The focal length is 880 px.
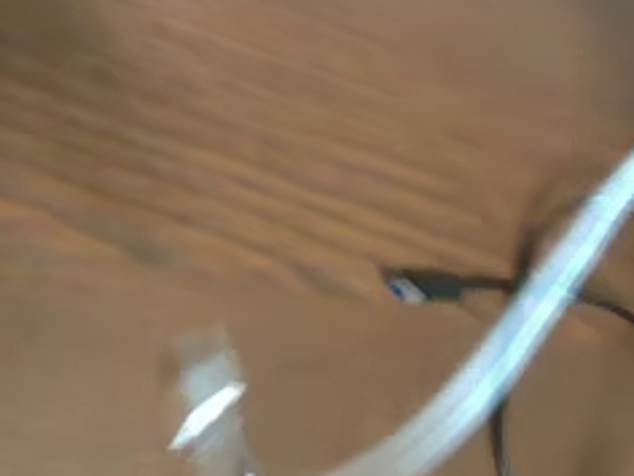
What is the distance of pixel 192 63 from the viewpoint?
1.275 feet

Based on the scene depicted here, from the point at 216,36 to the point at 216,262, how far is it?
0.341 ft

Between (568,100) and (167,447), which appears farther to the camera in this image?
(568,100)

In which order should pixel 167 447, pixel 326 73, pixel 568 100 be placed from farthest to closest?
pixel 568 100
pixel 326 73
pixel 167 447

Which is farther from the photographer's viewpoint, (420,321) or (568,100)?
(568,100)

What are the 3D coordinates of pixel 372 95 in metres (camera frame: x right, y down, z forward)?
(0.025, -0.070, 0.440)

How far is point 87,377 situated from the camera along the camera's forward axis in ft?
1.11

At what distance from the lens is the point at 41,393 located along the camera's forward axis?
326 mm

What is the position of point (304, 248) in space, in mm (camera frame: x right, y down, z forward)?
(-7, 5, 403)

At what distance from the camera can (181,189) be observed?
0.37 metres

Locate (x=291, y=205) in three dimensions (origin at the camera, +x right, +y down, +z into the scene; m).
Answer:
(-0.013, -0.014, 0.403)

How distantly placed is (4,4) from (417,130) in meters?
0.21

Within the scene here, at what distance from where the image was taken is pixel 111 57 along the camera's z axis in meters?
0.37

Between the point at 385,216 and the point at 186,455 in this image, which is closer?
the point at 186,455

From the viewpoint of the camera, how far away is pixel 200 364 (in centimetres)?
36.4

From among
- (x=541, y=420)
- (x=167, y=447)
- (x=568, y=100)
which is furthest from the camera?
(x=568, y=100)

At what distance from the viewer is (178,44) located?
15.21 inches

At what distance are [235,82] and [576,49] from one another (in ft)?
0.75

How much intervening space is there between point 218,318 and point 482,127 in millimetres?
189

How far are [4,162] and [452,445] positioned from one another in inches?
9.71

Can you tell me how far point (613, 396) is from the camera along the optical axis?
0.49 meters

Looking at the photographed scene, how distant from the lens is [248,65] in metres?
0.41

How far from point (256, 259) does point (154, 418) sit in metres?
0.08
